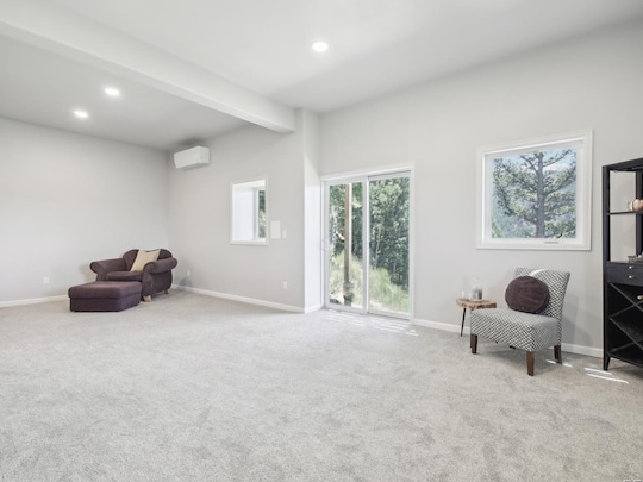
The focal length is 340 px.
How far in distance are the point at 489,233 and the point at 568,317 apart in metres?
1.09

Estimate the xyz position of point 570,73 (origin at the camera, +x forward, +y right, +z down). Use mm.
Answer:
(3234, 2376, -1600)

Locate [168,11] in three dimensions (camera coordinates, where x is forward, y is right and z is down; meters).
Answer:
(2.83, -1.29, -1.93)

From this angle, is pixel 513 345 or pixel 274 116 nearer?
pixel 513 345

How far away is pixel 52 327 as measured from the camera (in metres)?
4.14

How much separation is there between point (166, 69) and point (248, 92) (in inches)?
44.7

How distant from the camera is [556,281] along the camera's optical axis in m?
3.01

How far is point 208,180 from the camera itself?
654 centimetres

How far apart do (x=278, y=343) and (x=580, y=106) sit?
375 centimetres

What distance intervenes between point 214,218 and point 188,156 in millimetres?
1331

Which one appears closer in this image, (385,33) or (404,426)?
(404,426)

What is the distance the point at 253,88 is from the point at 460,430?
4.24 metres

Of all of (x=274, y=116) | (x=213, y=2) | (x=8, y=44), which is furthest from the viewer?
(x=274, y=116)

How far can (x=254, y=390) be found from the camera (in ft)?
8.02

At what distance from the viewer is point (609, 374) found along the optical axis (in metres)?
2.71

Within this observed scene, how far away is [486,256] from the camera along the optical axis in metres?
3.72

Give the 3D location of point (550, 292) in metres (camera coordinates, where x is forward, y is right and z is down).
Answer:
(3.02, 2.04, 0.46)

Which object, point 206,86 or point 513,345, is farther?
point 206,86

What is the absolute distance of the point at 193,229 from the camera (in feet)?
22.8

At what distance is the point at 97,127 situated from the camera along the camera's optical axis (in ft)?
19.2

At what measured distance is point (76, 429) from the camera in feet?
6.42

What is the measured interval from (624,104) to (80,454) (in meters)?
4.72

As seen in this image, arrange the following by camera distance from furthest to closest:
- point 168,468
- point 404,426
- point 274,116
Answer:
point 274,116
point 404,426
point 168,468
